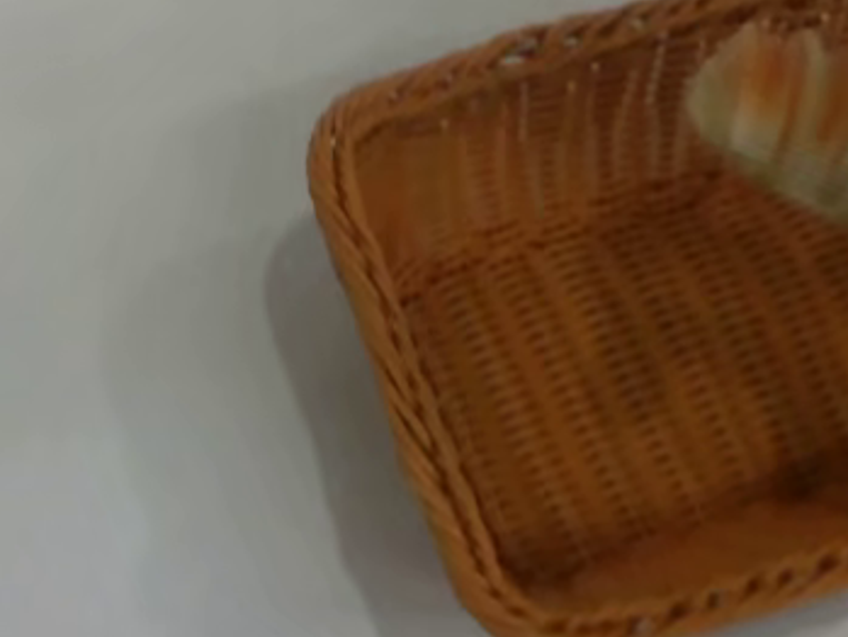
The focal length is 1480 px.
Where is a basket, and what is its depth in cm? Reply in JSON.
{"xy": [632, 390], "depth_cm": 53.1}
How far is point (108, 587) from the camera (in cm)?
46.7
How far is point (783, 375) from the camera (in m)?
0.544
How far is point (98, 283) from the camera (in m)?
0.513
